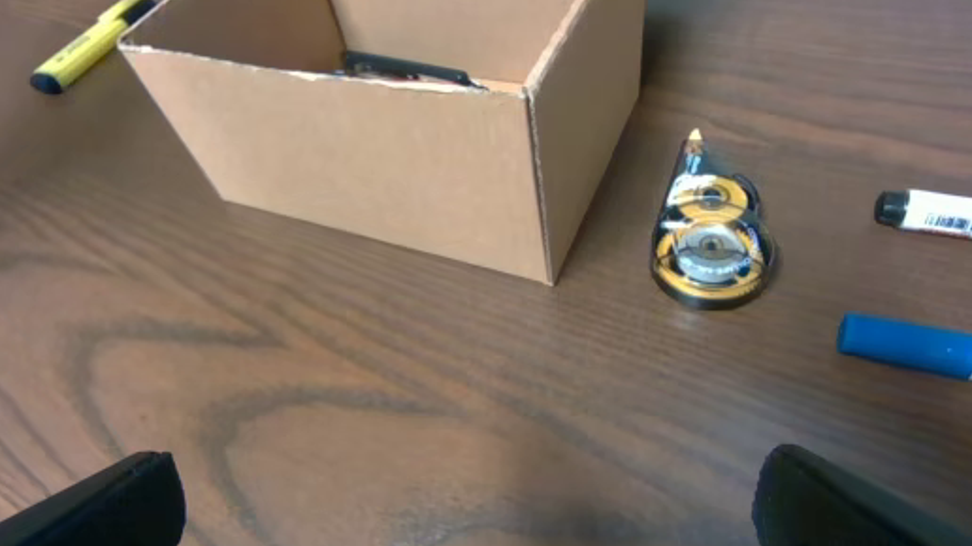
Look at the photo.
(1) If the photo is cropped starting at the upper edge, would the black cap seen at (891, 200) be removed before the blue cap seen at (905, 345)?
[A] no
[B] yes
Solution: [B]
(2) Starting from the middle of the photo, should the arm slide right or left to avoid the black cap seen at (891, 200)?
[A] left
[B] right
Solution: [A]
(3) Which way does the black cap seen at (891, 200) travel if it's shoved outward, away from the photo's middle, left or right?
[A] right
[B] left
Solution: [A]
(4) Is the statement 'the blue cap seen at (905, 345) is to the right of the gripper, as the camera sees it' false or true?
[A] false
[B] true
Solution: [B]
